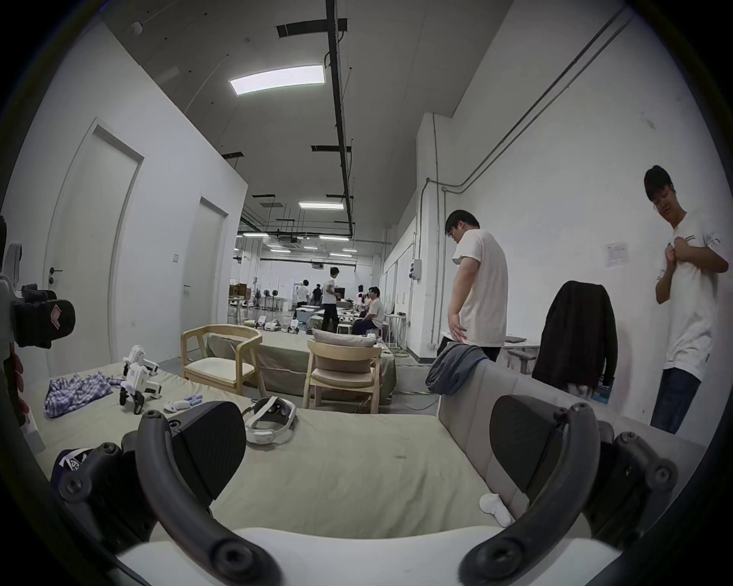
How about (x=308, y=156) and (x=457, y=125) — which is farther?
(x=308, y=156)

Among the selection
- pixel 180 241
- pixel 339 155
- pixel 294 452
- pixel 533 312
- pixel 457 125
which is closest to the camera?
pixel 294 452

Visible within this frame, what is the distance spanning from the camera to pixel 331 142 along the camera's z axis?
4.95 m

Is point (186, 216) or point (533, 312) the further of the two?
point (186, 216)

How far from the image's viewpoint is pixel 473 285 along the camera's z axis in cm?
116.9

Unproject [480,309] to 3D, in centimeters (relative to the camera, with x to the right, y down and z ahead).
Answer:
(65.5, 9.1, 113.8)

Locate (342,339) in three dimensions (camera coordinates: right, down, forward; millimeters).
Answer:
(-159, 301, 1409)

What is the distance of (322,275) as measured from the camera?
7.29 m

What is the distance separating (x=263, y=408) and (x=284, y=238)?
775.6cm

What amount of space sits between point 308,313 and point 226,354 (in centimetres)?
337.7

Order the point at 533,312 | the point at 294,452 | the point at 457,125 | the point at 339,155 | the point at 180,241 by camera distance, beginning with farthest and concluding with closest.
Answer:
the point at 339,155 > the point at 457,125 > the point at 180,241 > the point at 533,312 > the point at 294,452

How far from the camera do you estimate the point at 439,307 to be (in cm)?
365.0

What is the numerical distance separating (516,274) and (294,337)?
2.73 m

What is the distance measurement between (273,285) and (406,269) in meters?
4.71

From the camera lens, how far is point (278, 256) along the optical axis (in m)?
7.45

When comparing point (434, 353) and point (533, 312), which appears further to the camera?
point (434, 353)

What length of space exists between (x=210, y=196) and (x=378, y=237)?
619.1 centimetres

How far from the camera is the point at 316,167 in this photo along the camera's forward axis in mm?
6138

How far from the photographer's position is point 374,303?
468.8cm

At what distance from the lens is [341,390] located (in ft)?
6.39

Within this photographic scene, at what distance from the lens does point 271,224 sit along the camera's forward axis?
8.32 m

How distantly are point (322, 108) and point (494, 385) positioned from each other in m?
5.57

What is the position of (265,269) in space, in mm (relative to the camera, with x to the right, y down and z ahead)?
(-3648, -872, 7251)
